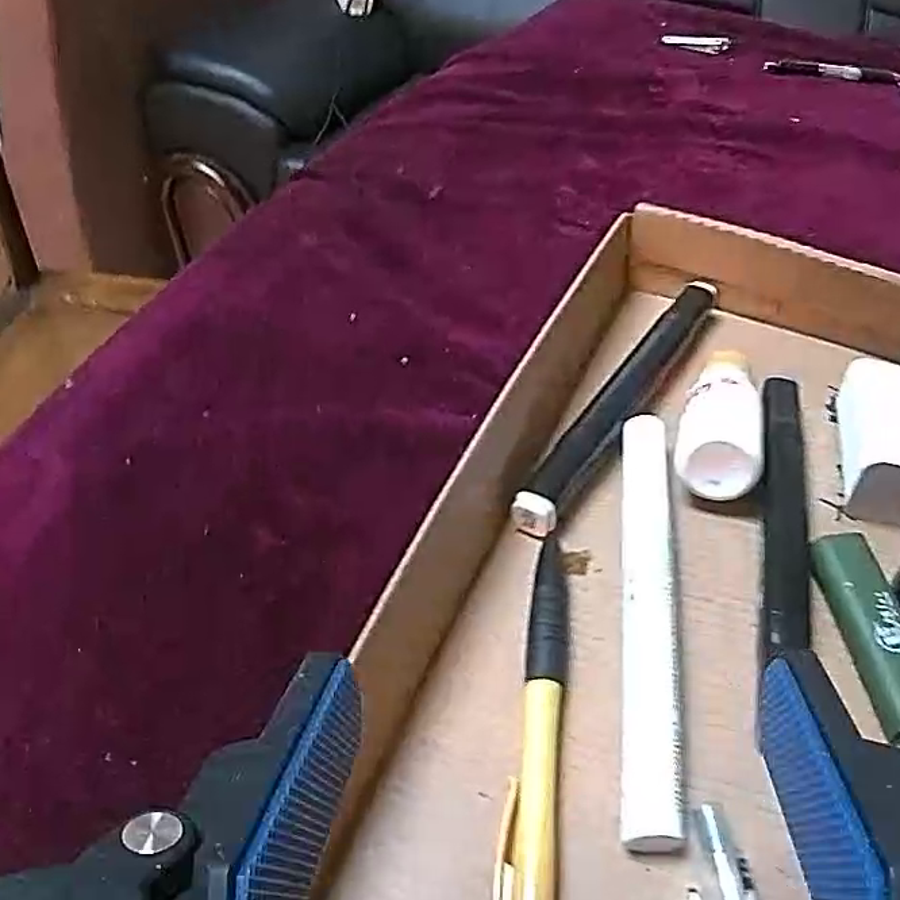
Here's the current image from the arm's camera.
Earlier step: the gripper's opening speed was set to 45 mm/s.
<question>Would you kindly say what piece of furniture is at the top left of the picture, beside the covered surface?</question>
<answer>A black sofa or armchair</answer>
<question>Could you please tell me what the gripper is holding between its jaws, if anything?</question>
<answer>Nothing is gripped</answer>
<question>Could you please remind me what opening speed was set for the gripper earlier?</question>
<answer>45 mm/s</answer>
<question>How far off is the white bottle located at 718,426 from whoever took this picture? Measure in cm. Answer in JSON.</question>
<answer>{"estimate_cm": 24.9}</answer>
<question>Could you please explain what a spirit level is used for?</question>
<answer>It is used to check whether a surface is perfectly horizontal or vertical.</answer>
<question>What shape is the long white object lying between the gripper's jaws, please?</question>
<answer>A long, thin cylinder</answer>
